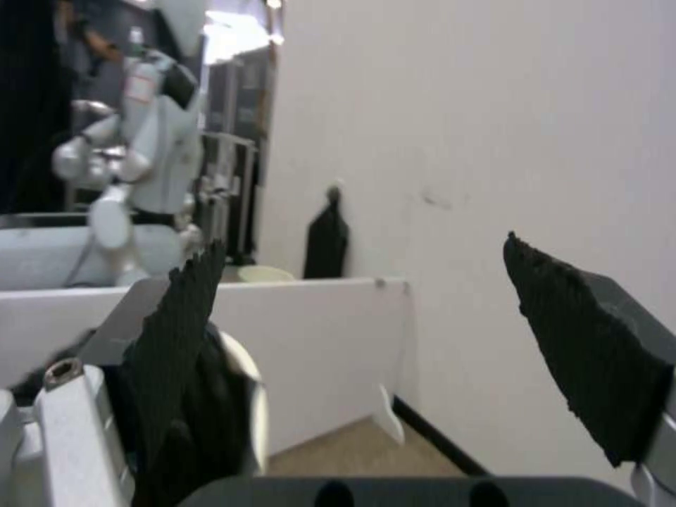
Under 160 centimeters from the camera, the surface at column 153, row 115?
yes
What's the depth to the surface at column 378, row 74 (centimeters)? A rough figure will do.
It's about 146 centimeters away.
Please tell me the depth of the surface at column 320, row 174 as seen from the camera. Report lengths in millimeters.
The depth is 1765 millimeters.
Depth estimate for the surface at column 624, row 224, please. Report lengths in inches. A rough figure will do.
Approximately 33 inches.
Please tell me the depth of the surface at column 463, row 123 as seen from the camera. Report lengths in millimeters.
1174 millimeters.
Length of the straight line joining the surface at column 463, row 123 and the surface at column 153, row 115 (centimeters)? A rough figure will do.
About 97 centimeters.
